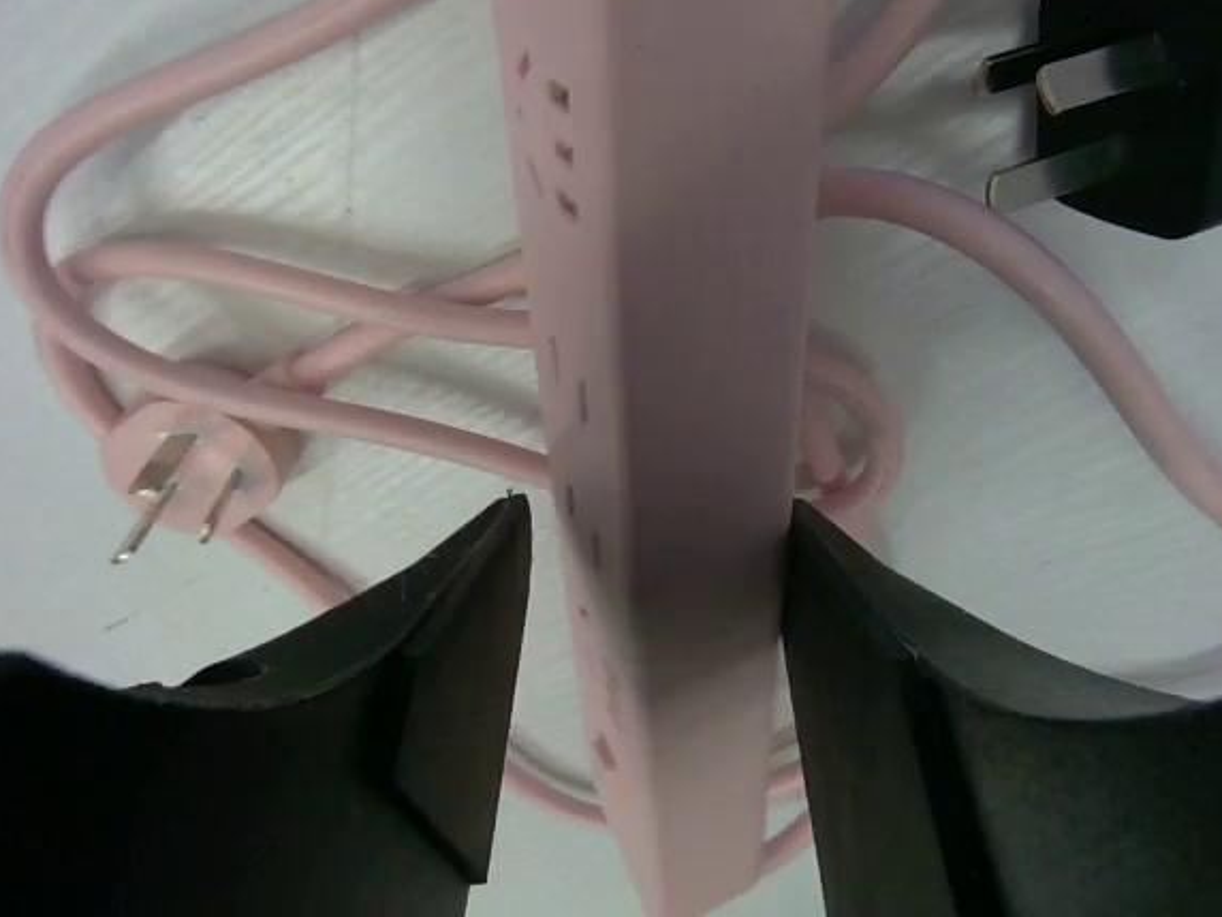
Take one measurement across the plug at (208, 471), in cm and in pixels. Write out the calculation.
Actual size ≈ 3.7 cm
Endpoints: (112, 482), (292, 463)
Size in the image = sqrt((292 - 112)^2 + (482 - 463)^2) = 181 px
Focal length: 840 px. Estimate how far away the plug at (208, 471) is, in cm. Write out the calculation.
Depth = focal length * actual size / size in the image = 840 * 3.7 / 181 = 17.2 cm
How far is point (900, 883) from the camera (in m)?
0.082
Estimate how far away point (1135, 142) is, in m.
0.123
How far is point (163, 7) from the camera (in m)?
0.145
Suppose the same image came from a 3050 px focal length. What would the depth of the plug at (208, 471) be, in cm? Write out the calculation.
Depth = focal length * actual size / size in the image = 3050 * 3.7 / 181 = 62.3 cm
